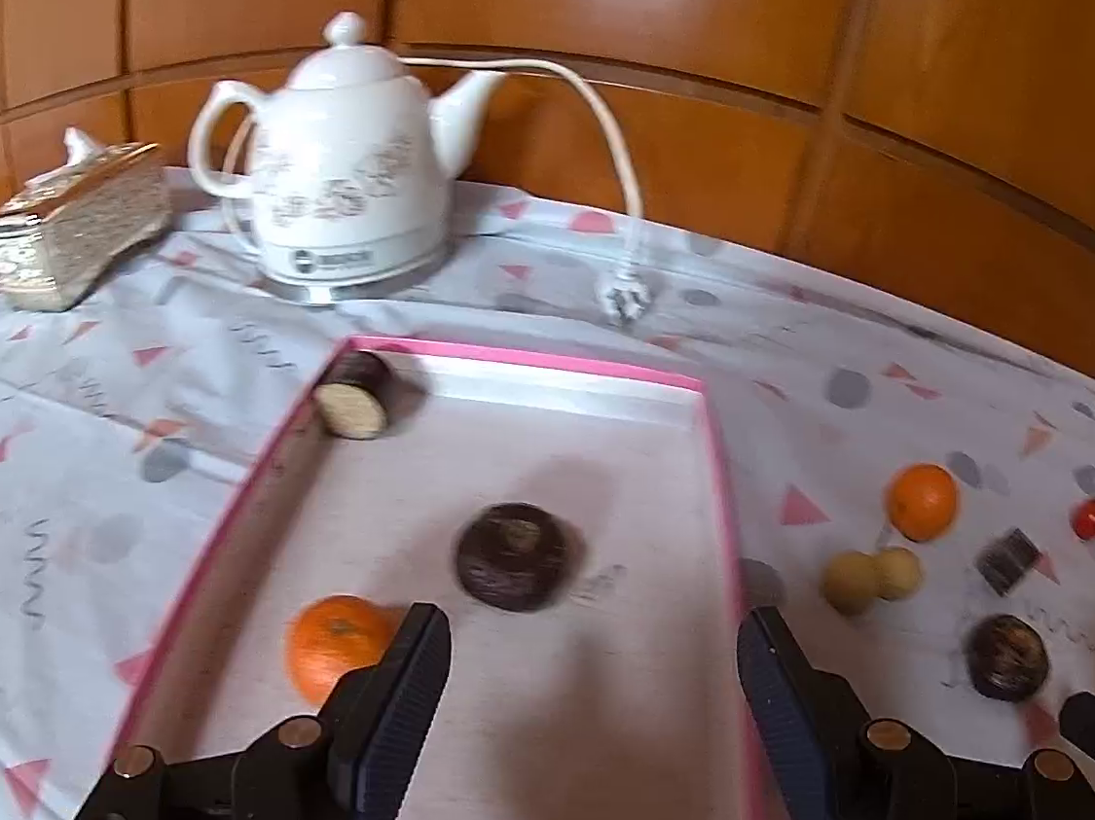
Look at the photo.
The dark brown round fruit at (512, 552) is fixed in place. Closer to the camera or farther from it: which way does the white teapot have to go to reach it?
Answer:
Closer.
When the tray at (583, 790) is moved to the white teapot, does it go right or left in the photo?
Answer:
Left.
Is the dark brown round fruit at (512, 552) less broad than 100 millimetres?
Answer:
Yep.
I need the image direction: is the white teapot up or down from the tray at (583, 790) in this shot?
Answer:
Up.
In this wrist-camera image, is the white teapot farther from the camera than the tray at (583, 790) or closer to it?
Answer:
Farther.
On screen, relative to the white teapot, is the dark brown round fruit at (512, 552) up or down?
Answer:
Down.
